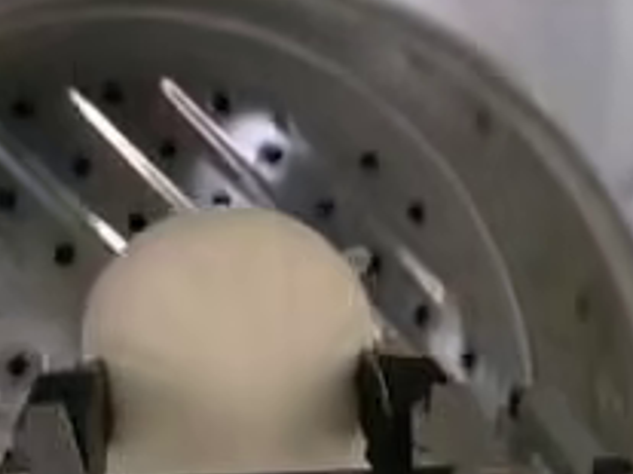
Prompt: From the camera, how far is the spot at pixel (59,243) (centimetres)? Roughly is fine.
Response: 30 cm.

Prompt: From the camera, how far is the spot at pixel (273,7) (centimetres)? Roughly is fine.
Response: 27 cm.

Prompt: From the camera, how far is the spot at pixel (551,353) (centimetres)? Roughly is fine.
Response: 35 cm.

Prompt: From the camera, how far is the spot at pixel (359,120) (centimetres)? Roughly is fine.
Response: 33 cm.

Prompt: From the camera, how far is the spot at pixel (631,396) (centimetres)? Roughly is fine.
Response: 31 cm.

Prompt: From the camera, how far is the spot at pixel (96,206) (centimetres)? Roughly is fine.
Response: 30 cm.

